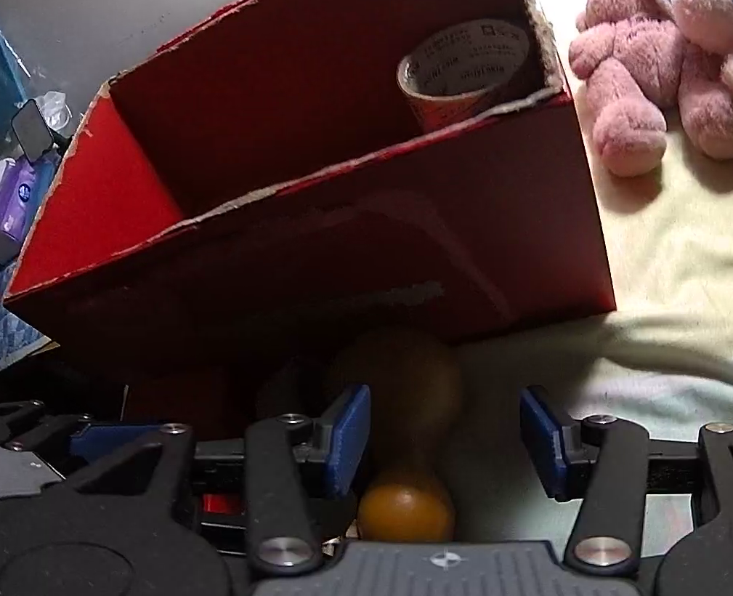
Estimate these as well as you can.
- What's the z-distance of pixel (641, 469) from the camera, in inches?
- About 3.0 inches
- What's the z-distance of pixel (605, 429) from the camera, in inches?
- About 3.7 inches
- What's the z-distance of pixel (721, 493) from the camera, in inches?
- About 2.3 inches
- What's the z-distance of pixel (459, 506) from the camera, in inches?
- About 8.7 inches
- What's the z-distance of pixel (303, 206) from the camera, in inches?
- About 7.0 inches
